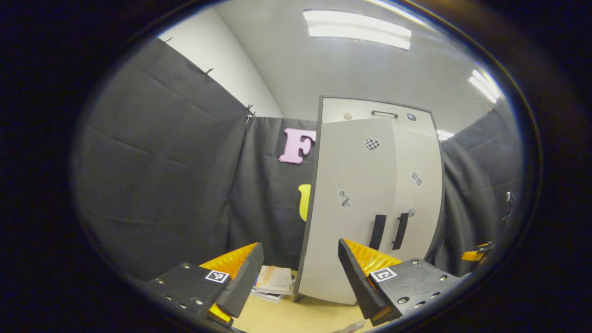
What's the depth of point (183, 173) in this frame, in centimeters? 60.8 centimeters
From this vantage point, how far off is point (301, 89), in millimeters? 1822 millimeters
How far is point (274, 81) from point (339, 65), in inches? 36.5 inches
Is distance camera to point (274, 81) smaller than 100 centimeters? no
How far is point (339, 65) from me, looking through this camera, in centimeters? 128.6 centimeters
